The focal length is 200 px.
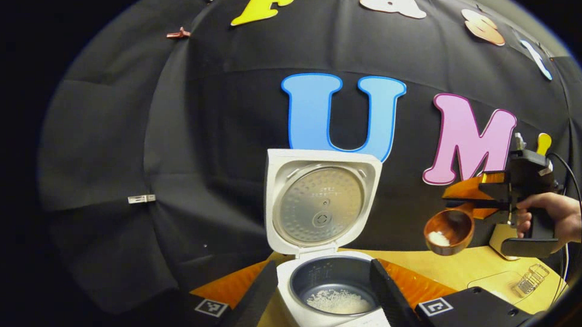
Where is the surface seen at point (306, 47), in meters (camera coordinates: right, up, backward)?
(0.027, 0.377, -0.454)

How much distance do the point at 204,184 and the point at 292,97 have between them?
44.0 centimetres

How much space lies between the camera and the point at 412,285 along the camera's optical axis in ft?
0.25

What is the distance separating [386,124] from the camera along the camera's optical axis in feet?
1.45

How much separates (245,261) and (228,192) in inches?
13.31

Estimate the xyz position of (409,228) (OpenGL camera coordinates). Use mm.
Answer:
(381, -239, -508)

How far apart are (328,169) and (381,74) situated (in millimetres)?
339

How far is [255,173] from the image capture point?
583 mm

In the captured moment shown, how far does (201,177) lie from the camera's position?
62.3 centimetres

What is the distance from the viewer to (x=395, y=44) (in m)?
0.39

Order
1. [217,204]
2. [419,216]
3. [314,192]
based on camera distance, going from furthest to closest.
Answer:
[217,204]
[419,216]
[314,192]

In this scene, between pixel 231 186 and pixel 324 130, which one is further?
pixel 231 186

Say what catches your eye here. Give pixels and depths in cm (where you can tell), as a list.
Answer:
- wooden spoon [450, 231]
- open rice cooker [332, 300]: 32.0 cm

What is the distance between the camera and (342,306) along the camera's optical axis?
0.980 ft

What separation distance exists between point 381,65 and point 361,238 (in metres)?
0.61

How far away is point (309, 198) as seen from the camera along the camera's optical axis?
34.4 cm

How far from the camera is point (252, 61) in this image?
499 millimetres

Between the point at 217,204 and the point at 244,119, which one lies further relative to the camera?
the point at 217,204
